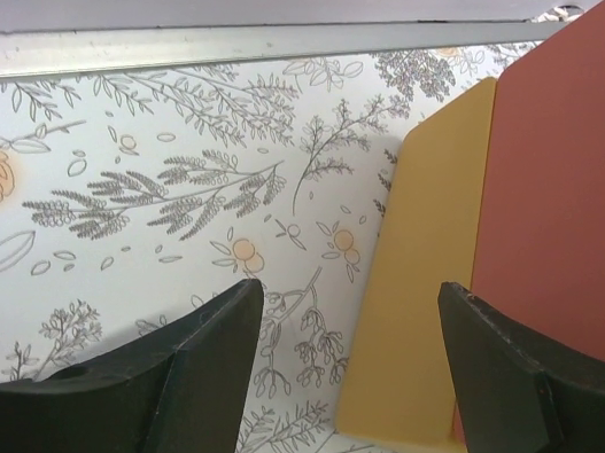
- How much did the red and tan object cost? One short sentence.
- The photo can't show what it cost.
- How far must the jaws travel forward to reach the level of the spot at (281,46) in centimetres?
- About 18.8 cm
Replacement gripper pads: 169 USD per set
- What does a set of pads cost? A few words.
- 169 USD per set
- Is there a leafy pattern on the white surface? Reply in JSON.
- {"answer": "yes"}
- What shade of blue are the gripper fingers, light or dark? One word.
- Black
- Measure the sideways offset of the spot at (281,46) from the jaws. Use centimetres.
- Left by 4.5 cm
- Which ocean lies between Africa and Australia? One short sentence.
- The Indian Ocean lies between Africa and Australia.
